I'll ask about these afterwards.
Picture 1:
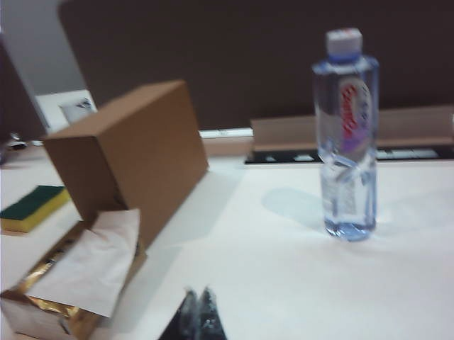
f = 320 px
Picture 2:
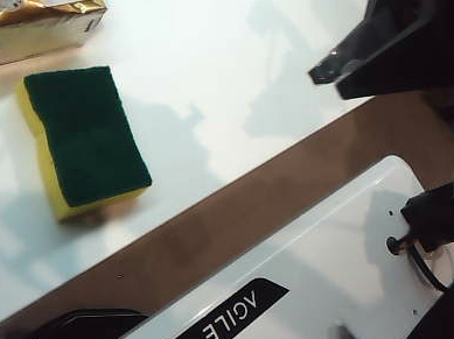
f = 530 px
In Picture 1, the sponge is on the left.
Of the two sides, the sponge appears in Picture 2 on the left.
